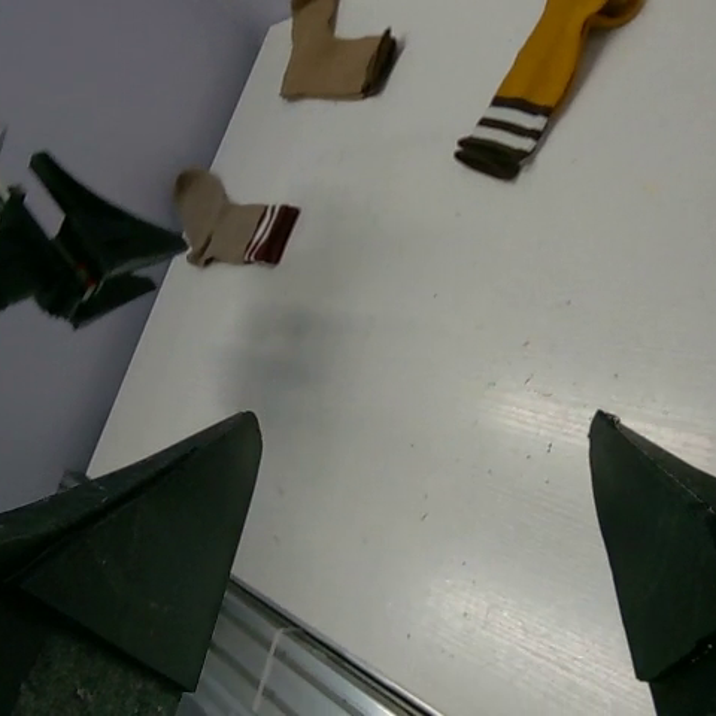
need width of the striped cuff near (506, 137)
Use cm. 6.9 cm
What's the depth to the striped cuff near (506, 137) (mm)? 488 mm
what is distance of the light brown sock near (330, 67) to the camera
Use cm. 70.5 cm
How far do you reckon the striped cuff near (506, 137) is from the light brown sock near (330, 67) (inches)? 13.1 in
